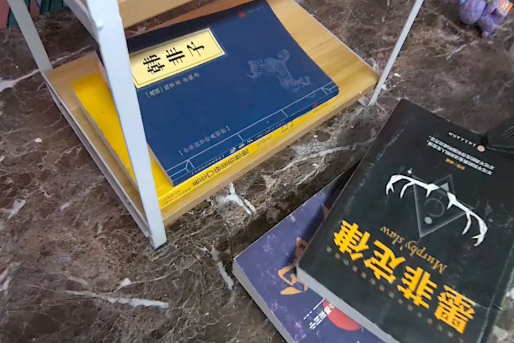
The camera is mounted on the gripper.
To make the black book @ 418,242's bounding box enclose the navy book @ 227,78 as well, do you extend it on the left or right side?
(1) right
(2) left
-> (2) left
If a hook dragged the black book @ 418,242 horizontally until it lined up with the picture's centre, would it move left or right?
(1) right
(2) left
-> (2) left
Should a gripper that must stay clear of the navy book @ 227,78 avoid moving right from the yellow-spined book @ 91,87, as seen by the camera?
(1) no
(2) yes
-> (2) yes
